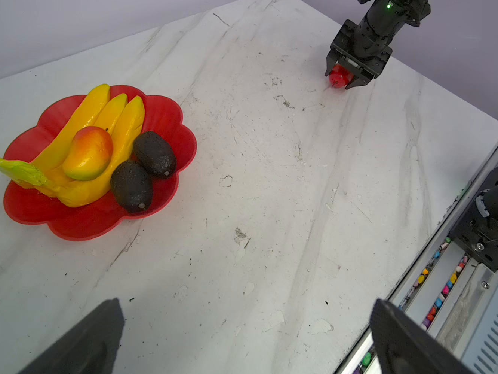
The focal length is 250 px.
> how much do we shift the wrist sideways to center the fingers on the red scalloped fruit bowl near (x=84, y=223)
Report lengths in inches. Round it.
left by 8 inches
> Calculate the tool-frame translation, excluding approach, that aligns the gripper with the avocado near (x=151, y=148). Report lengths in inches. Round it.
left by 5 inches, then down by 2 inches
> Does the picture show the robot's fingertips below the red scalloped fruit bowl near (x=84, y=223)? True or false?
true
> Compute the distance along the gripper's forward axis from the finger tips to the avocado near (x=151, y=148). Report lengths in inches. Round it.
approximately 11 inches
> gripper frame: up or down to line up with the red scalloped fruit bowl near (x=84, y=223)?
down
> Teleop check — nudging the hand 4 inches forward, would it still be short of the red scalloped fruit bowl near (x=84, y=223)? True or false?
true
